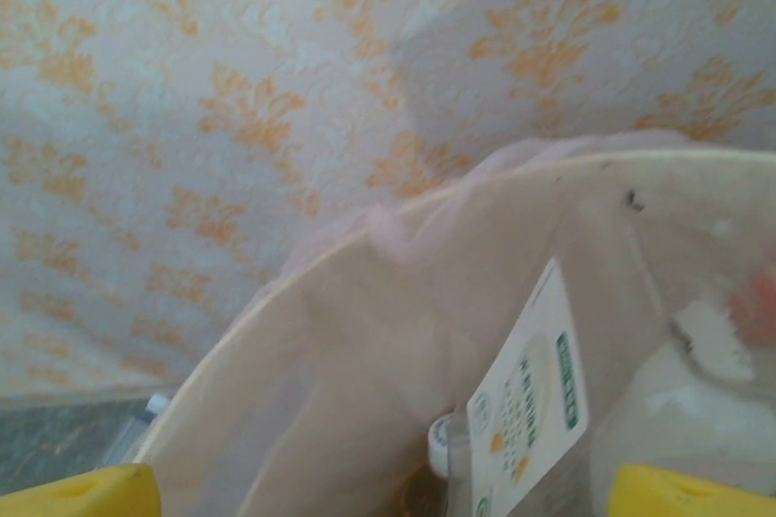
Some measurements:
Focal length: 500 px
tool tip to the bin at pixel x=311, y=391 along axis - 8 centimeters
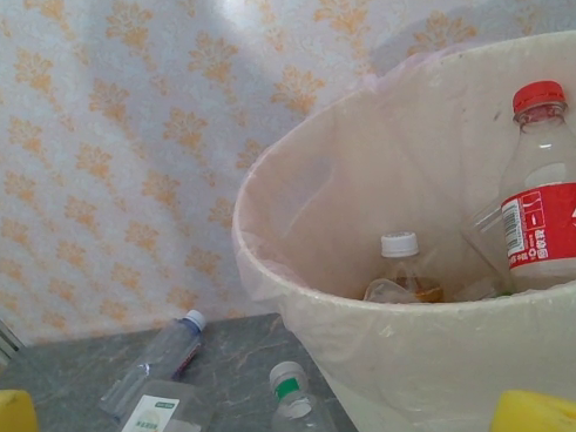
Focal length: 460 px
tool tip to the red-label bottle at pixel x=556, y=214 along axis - 18 centimeters
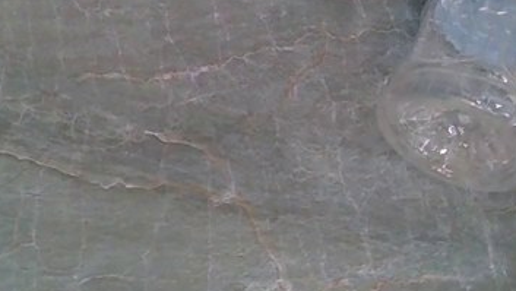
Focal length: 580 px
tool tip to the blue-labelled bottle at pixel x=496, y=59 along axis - 13 centimeters
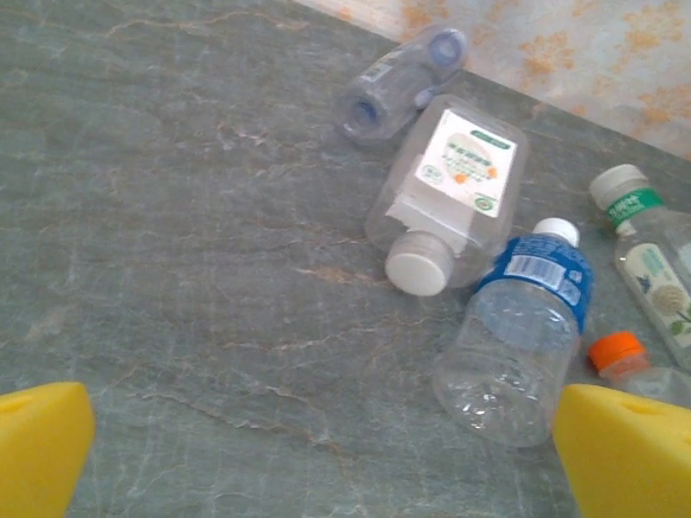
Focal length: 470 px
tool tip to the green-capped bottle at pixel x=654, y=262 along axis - 23 centimeters
